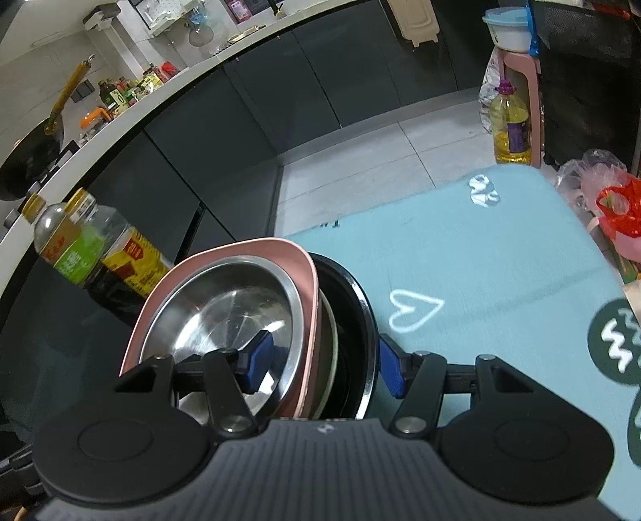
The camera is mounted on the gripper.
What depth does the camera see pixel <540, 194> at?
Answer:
Its depth is about 0.259 meters.
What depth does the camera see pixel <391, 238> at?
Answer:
Its depth is about 0.317 meters.
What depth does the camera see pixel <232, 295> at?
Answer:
Its depth is about 0.196 meters.
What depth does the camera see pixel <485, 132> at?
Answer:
Its depth is about 1.191 meters.
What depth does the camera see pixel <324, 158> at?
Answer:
Its depth is about 1.611 meters.
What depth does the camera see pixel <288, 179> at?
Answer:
Its depth is about 1.626 meters.
